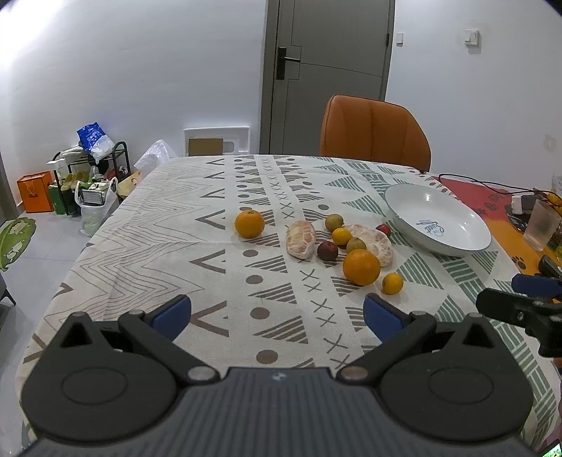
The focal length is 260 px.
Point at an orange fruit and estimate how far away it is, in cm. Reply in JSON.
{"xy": [361, 267], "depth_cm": 27.0}
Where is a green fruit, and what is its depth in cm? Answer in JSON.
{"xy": [334, 221], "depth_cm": 36.1}
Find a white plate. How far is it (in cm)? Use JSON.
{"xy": [432, 218], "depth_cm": 42.3}
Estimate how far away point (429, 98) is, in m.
1.146
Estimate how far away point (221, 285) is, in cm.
27.3
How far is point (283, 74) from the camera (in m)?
1.499
